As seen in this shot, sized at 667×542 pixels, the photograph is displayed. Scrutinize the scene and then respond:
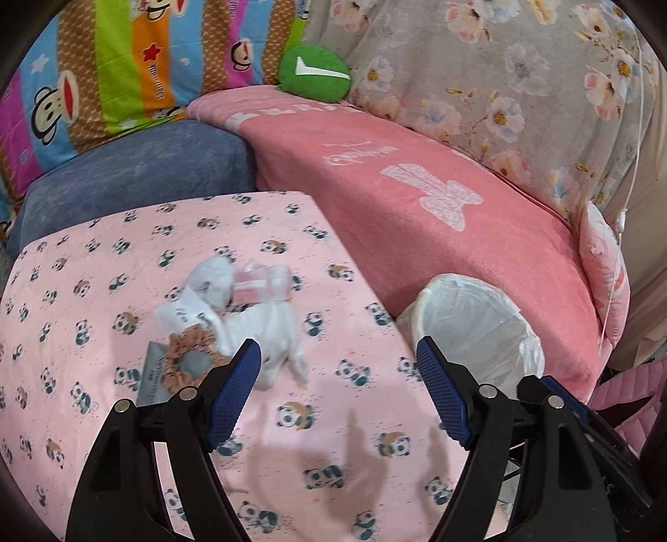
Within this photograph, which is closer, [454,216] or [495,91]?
[454,216]

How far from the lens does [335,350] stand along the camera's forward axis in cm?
26.8

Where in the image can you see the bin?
[479, 317]

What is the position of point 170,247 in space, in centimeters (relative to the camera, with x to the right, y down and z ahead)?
(-23.4, -3.5, 29.9)

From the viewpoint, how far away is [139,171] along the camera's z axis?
432mm

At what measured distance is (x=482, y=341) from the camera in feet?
1.39

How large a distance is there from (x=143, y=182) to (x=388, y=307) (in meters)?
0.62

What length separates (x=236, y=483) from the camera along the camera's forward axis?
5.92 inches

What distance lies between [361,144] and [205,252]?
49.7cm

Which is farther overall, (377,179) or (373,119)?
(373,119)

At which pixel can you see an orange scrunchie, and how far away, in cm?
(183,354), 20.2 cm

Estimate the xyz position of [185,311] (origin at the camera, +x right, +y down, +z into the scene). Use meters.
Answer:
(-0.165, 0.041, 0.238)

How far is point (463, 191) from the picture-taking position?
1.904 feet

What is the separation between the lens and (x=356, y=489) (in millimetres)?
170

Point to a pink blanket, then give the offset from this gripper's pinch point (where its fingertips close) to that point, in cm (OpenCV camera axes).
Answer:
[417,187], offset (16.1, -21.2, 36.5)

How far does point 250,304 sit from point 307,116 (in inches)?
27.48

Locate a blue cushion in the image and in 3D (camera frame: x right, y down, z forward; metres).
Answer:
(137, 175), at (-0.465, -0.225, 0.423)

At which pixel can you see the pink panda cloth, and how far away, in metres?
(125, 271), 0.253 metres

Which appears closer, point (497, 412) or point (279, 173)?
point (497, 412)

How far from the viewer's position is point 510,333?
1.215ft

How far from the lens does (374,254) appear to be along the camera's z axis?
51.4 cm

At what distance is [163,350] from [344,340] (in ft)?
0.65

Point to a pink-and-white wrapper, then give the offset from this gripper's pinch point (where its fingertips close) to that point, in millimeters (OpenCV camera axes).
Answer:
(262, 283), offset (-76, -24, 116)
